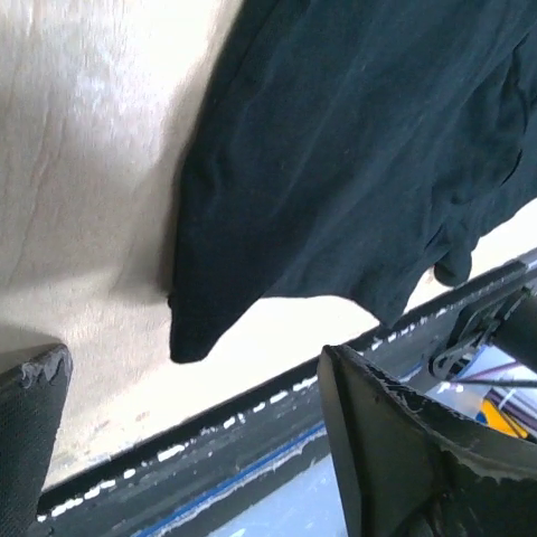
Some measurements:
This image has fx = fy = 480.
The distance from the fingertips to the cloth @ (401, 114) is 4.3 in.
